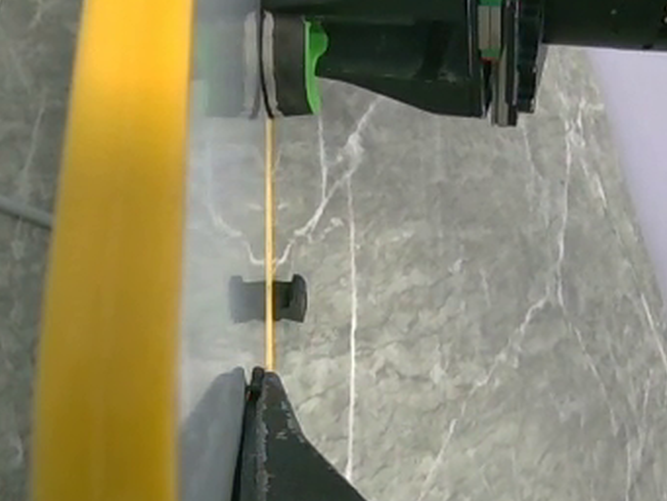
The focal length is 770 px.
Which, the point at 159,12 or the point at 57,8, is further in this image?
the point at 57,8

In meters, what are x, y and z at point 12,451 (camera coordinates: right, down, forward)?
(-0.115, 0.072, 0.261)

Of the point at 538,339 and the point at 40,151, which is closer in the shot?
the point at 40,151

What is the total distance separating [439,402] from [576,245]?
232 millimetres

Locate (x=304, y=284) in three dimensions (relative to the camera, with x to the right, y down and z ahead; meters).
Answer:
(-0.015, 0.017, 0.384)

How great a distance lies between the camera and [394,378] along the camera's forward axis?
0.417 m

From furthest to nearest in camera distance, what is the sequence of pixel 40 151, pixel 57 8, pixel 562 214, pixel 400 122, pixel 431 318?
pixel 562 214
pixel 400 122
pixel 431 318
pixel 57 8
pixel 40 151

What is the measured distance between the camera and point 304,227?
40.1cm

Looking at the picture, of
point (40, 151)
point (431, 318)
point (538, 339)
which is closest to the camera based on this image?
point (40, 151)

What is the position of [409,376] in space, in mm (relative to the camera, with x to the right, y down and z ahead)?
(42, 70, 427)

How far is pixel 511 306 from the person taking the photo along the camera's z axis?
521 mm

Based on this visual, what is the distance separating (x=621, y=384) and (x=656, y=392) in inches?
2.27

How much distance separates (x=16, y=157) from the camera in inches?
11.66

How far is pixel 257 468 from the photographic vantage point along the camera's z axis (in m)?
0.092

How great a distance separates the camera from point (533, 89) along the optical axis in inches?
11.98

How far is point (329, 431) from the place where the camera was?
1.220 feet

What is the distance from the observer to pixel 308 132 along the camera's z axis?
1.395ft

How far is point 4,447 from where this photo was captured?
0.853 ft

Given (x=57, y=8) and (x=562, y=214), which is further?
(x=562, y=214)

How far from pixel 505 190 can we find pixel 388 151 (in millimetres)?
125

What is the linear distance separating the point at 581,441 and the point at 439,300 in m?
0.165

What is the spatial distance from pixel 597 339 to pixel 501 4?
0.389 m

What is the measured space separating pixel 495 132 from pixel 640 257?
21.4 cm
